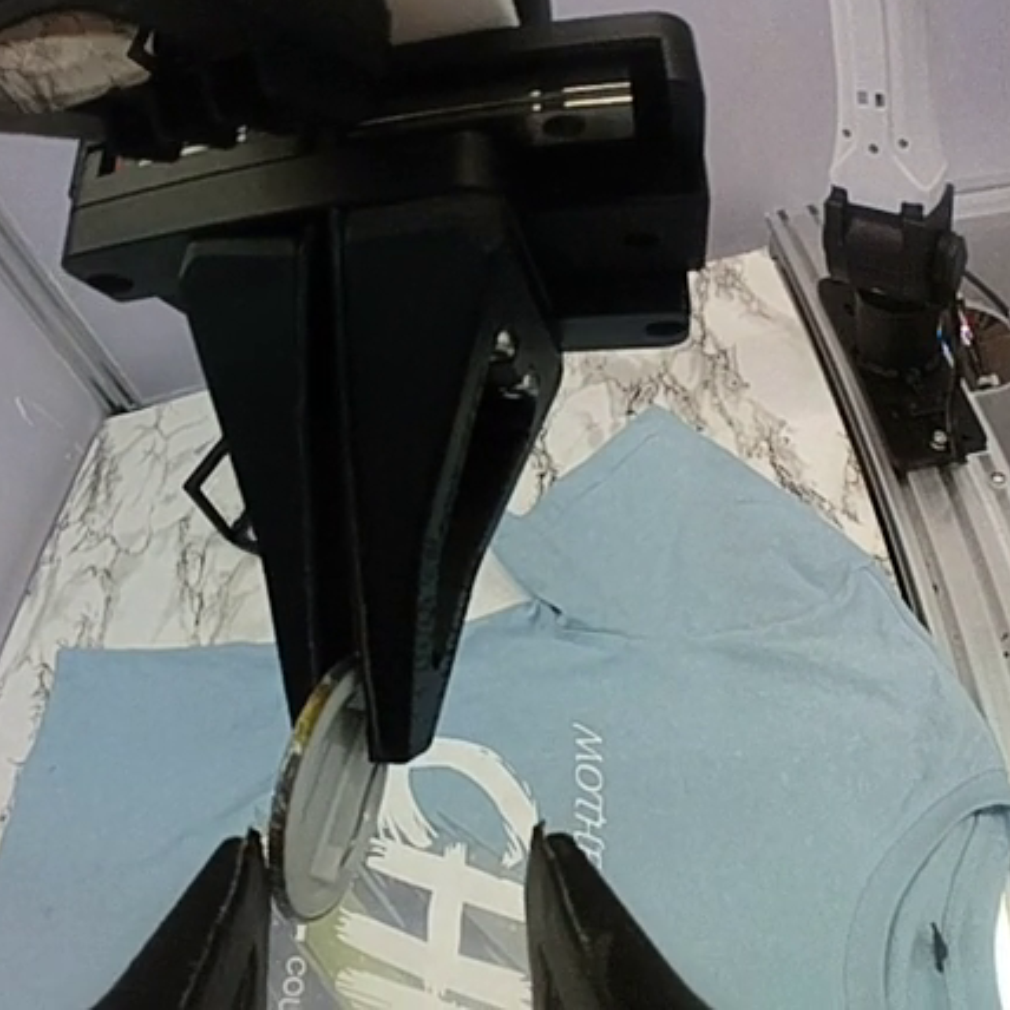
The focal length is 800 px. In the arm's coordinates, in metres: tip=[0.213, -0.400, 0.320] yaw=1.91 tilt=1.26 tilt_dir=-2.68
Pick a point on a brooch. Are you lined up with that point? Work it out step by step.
Brooch: at (322, 803)
Going straight down, the gripper lands: below the picture
Offset right in the picture ≈ -0.011 m
Offset up in the picture ≈ 0.011 m
Picture right, in the arm's axes = (cos(yaw), sin(yaw)) = (cos(1.91), sin(1.91)) = (-0.333, 0.943)
Picture up, in the arm's axes = (-sin(yaw), cos(yaw)) = (-0.943, -0.333)
Move = offset right · picture right + offset up · picture up = -0.011 · (-0.333, 0.943) + 0.011 · (-0.943, -0.333) = (-0.007, -0.014) m
New position = tip + move = (0.213, -0.400) + (-0.007, -0.014) = (0.206, -0.414) m
Length of the move = √((-0.007)² + (-0.014)²) = 0.016 m
Lined up (within 0.02 m)? 0.016 < 0.02, so yes
